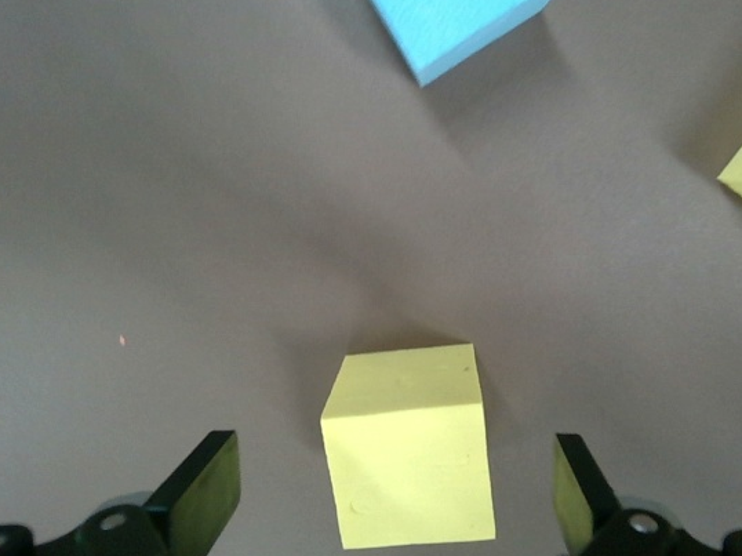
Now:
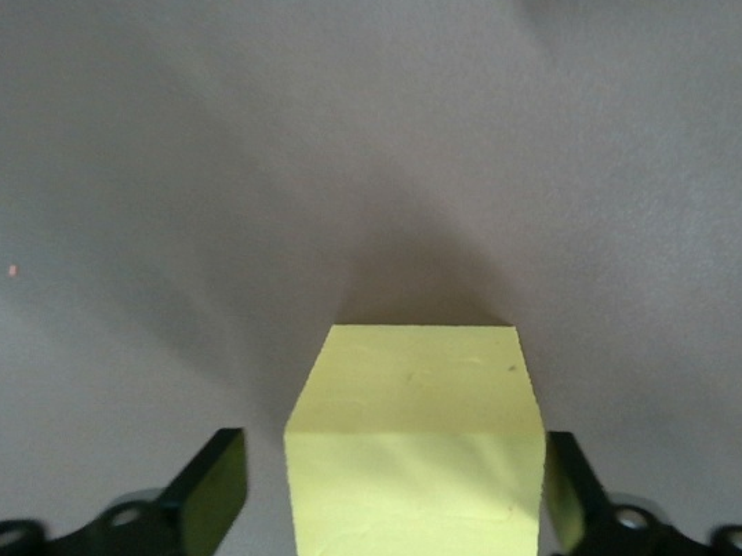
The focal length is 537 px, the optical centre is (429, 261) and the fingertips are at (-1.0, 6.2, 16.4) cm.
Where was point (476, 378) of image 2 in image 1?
[442, 378]
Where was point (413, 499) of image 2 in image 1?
[406, 456]
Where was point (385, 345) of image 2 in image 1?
[382, 365]
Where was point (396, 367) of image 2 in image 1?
[389, 376]
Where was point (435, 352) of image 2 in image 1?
[415, 366]
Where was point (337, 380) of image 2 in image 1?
[351, 387]
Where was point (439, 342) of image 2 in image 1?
[418, 359]
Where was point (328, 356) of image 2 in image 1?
[344, 374]
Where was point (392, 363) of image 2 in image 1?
[386, 374]
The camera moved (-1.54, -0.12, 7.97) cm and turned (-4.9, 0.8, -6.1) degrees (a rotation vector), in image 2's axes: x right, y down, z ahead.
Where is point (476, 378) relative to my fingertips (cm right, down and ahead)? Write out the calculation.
In image 1: (442, 378)
Lens distortion: small
Without the rotation = (442, 378) rotated by (4.9, -0.8, 6.1) degrees = (424, 331)
Shift in x = 424 - 476 = -52 px
Pixels from centre = 424 - 429 = -5 px
Depth = (focal length * move right - pixels from centre * move ahead) / shift = (537 * (-1.54) - (-5) * 7.97) / (-52) = (-826.98 - (-39.85)) / (-52) = -787.13 / (-52) = 15.1 cm
Right of the camera = (x - centre x) * depth / focal length = (476 - 429) * 15.1 / 537 = 1.3 cm
Down from the camera = (y - centre y) * depth / focal length = (378 - 261) * 15.1 / 537 = 3.3 cm
From the fingertips = (right, down, depth) - fingertips = (1.3, 3.3, 15.1) - (-1.0, 6.2, 16.4) = (2.3, -2.9, -1.3) cm
Between the fingers? no
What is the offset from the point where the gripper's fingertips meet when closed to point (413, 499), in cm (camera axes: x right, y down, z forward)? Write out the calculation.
In image 1: (406, 456)
Lens distortion: small
Without the rotation = (406, 456) rotated by (4.9, -0.8, 6.1) degrees = (382, 402)
Shift in y = 402 - 499 = -97 px
Pixels from centre = 402 - 261 = 141 px
Depth = (focal length * move down - pixels from centre * move ahead) / shift = (537 * (-0.12) - 141 * 7.97) / (-97) = (-64.44 - 1123.77) / (-97) = -1188.21 / (-97) = 12.2 cm
Right of the camera = (x - centre x) * depth / focal length = (413 - 429) * 12.2 / 537 = -0.4 cm
Down from the camera = (y - centre y) * depth / focal length = (499 - 261) * 12.2 / 537 = 5.4 cm
From the fingertips = (right, down, depth) - fingertips = (-0.4, 5.4, 12.2) - (-1.0, 6.2, 16.4) = (0.6, -0.8, -4.2) cm
Between the fingers? maybe
